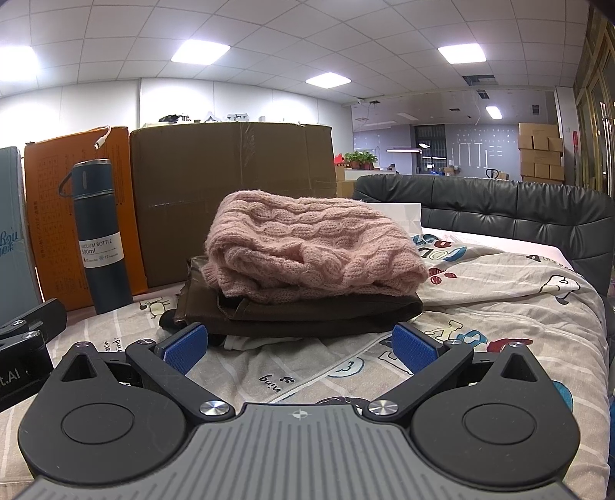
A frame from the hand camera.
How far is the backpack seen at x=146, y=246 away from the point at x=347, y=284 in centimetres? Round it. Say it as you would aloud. not in the image
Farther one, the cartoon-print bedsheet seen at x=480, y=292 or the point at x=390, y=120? the point at x=390, y=120
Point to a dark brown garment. x=307, y=313
